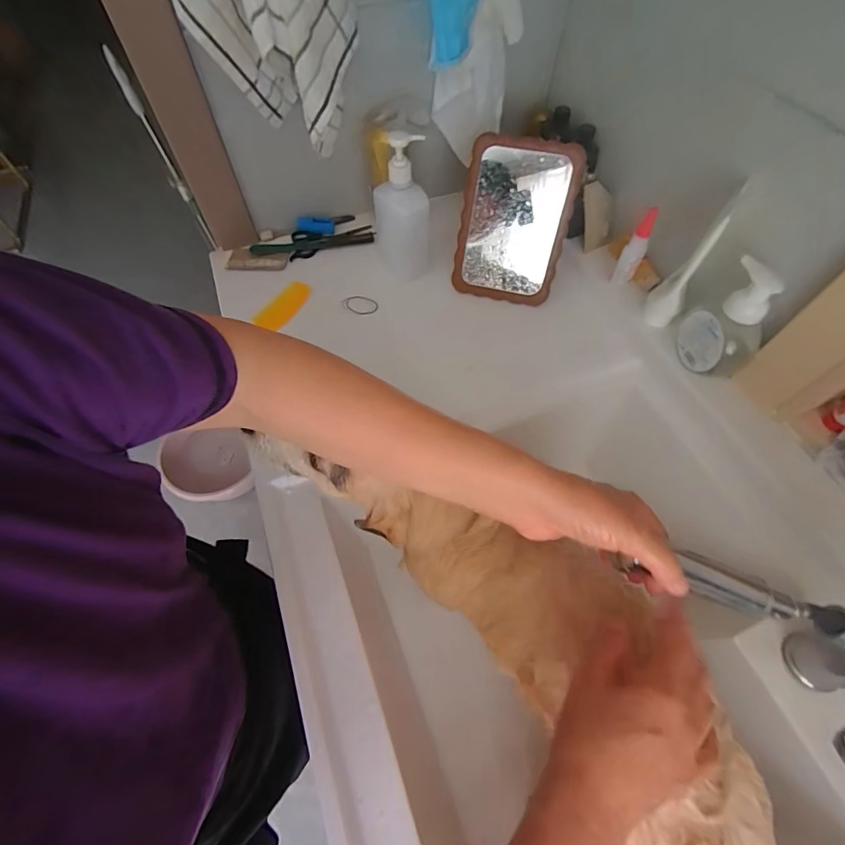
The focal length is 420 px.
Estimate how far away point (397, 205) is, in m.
0.584
